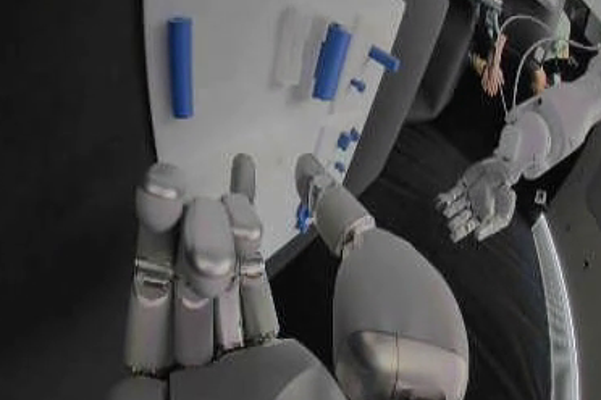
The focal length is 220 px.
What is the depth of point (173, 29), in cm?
9.4
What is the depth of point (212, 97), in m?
0.15
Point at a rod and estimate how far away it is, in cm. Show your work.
Position in the image: (181, 65)
Edge pixels: (179, 18), (181, 118)
Size in the image = √((181 - 179)² + (118 - 18)²) = 100 px
Real size ≈ 4.9 cm
Depth = focal length · real size / size in the image = 220 · 4.9 / 100 = 10.8 cm
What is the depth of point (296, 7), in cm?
15.3
